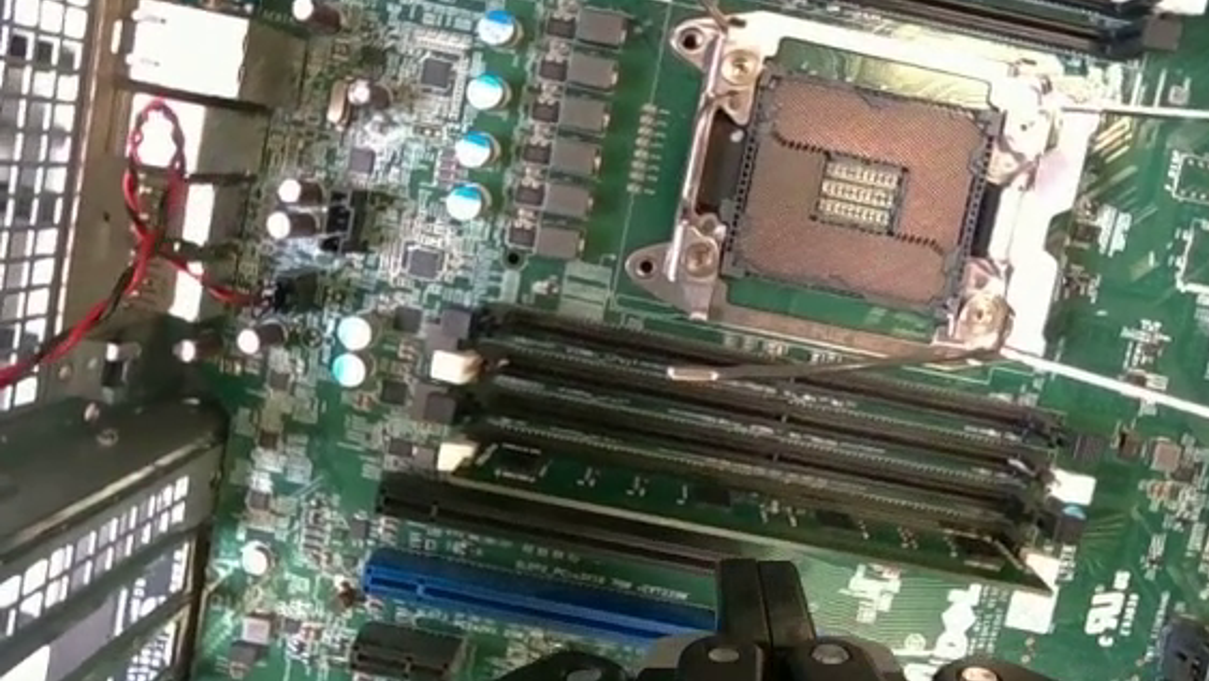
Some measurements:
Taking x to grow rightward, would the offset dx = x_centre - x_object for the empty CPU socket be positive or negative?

negative

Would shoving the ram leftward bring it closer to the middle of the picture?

yes

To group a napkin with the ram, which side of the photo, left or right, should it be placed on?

right

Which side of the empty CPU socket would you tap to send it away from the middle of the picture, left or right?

left

